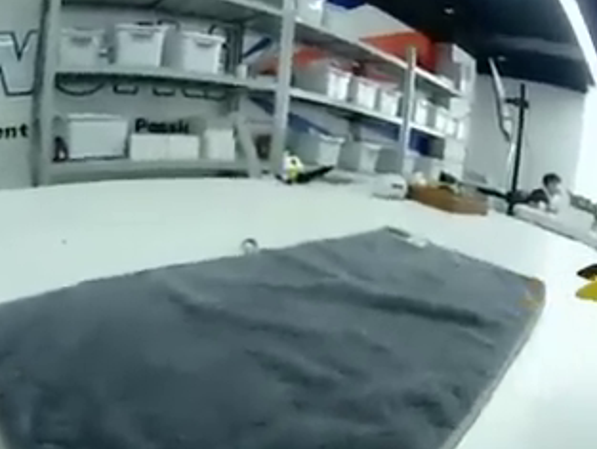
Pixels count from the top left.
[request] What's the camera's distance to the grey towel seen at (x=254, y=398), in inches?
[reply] 8.5 in
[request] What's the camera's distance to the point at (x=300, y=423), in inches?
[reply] 7.8 in
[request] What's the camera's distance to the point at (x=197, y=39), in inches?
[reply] 86.2 in
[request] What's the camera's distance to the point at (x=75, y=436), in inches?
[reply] 6.0 in
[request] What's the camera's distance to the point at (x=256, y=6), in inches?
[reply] 95.8 in
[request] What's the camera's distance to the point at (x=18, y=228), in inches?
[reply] 20.3 in
